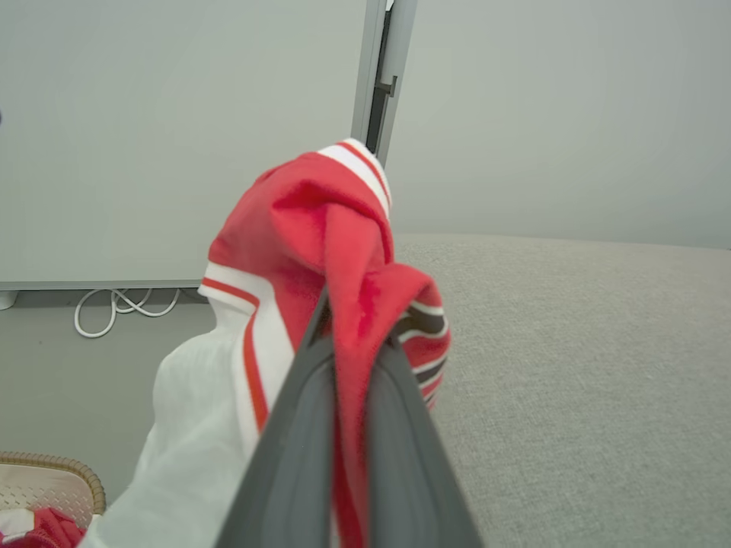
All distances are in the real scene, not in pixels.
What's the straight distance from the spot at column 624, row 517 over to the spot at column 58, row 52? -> My estimate is 79.7 centimeters.
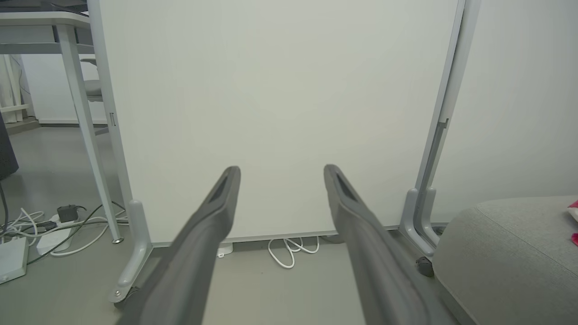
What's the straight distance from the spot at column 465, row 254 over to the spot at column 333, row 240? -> My estimate is 44.9 centimeters.
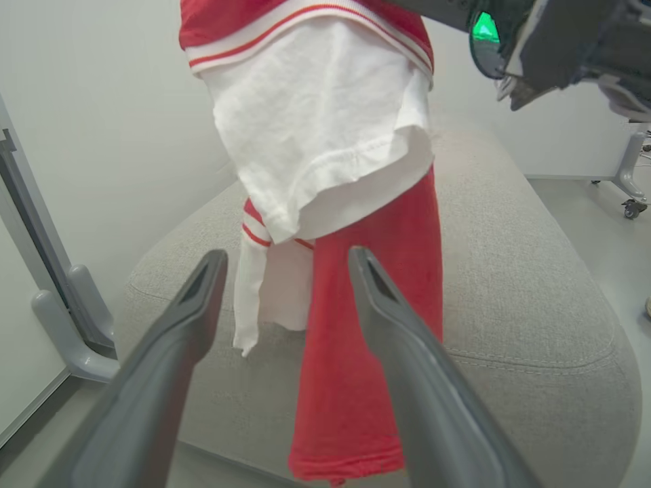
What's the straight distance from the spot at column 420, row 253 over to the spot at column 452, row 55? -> My estimate is 112.4 centimeters.
